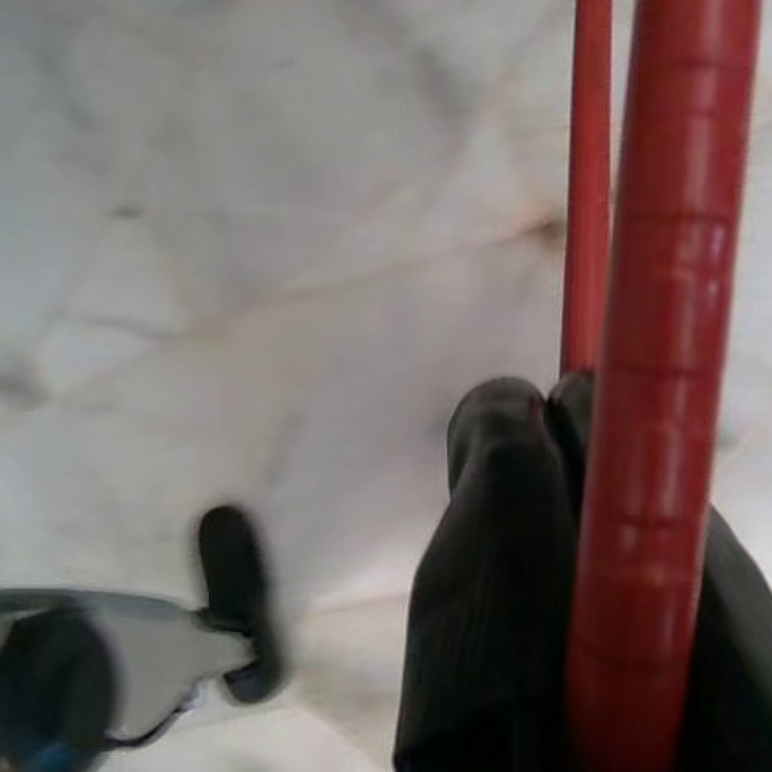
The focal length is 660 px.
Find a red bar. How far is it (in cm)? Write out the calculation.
Location: (695, 47)
Opposite edges: (597, 377), (720, 390)
Size in the image = sqrt((720 - 597)**2 + (390 - 377)**2) = 124 px
True size ~ 1.2 cm
Distance = focal length * true size / size in the image = 660 * 1.2 / 124 = 6.4 cm
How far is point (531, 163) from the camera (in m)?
0.614
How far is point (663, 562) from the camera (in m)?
0.059
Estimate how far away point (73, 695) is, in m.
0.318
